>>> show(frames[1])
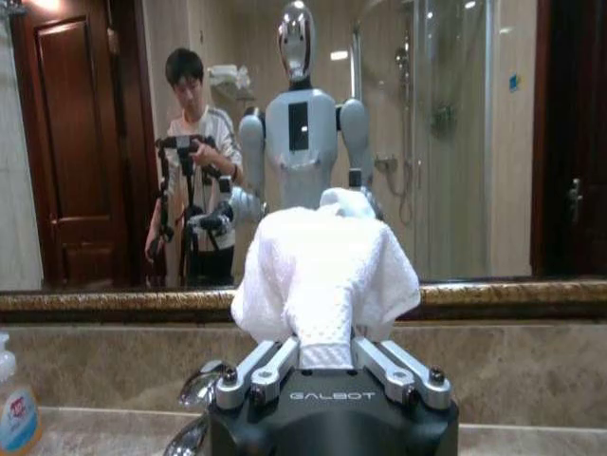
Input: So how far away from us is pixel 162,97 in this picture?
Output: About 195 centimeters
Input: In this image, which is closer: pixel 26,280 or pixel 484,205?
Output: Pixel 26,280
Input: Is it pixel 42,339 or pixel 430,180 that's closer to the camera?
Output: Pixel 42,339
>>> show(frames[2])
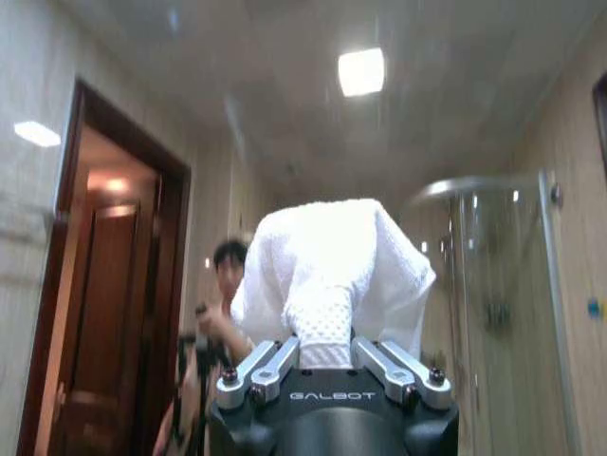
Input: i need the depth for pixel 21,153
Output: About 110 centimeters
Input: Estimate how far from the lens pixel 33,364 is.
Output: About 111 centimeters
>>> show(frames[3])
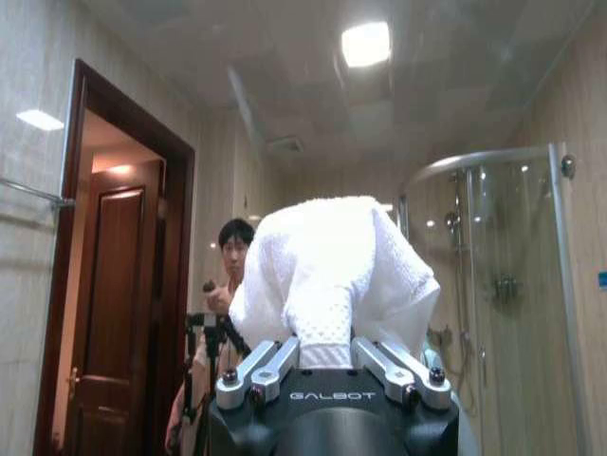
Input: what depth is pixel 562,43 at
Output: About 159 centimeters
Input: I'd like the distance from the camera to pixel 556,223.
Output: About 167 centimeters
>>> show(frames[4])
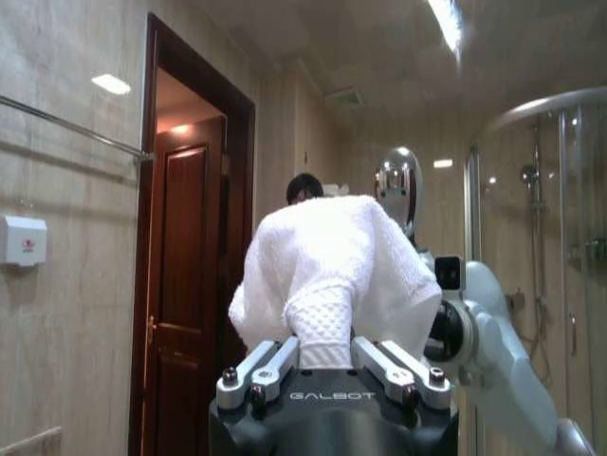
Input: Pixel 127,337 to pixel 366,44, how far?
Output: About 171 centimeters
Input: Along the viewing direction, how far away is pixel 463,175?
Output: About 232 centimeters
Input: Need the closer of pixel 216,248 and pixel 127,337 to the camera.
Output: Pixel 127,337
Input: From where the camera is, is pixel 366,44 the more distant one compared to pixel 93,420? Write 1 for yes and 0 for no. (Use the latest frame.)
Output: 1
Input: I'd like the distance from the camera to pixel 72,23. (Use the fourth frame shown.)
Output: About 103 centimeters
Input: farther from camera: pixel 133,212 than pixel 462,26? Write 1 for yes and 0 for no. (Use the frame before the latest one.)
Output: 1
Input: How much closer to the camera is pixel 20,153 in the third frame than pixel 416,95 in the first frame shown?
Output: 106 centimeters
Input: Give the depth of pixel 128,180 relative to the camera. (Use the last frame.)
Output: About 119 centimeters
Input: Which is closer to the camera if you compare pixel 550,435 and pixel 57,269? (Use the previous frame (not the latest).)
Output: Pixel 57,269
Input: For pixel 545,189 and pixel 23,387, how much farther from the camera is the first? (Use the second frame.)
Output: About 63 centimeters
